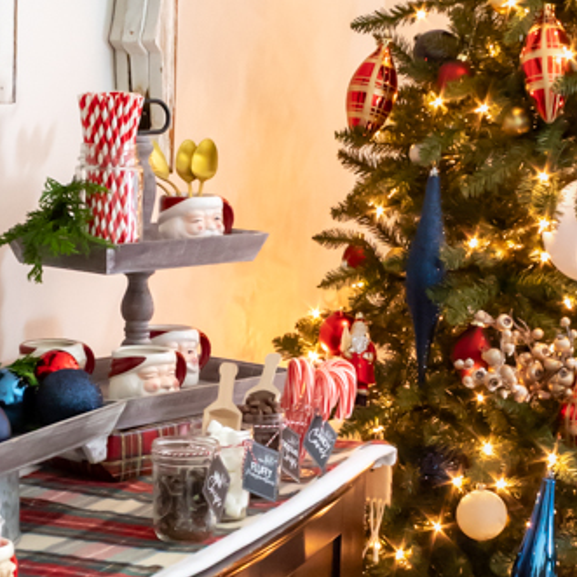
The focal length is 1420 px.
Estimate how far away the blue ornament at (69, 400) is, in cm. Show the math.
Opposite edges: (26, 411), (98, 388)
Actual span ≈ 7.7 cm
Span in pixels = sqrt((98 - 26)^2 + (411 - 388)^2) = 76 px
Depth = focal length * actual span / span in pixels = 1420 * 7.7 / 76 = 143.9 cm
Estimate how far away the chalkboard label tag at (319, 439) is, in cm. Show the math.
Opposite edges: (314, 414), (325, 470)
Actual span ≈ 6.8 cm
Span in pixels = sqrt((325 - 314)^2 + (470 - 414)^2) = 57 px
Depth = focal length * actual span / span in pixels = 1420 * 6.8 / 57 = 169.4 cm
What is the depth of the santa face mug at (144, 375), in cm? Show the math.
Opposite edges: (108, 373), (185, 368)
Actual span ≈ 8.7 cm
Span in pixels = sqrt((185 - 108)^2 + (373 - 368)^2) = 77 px
Depth = focal length * actual span / span in pixels = 1420 * 8.7 / 77 = 160.4 cm
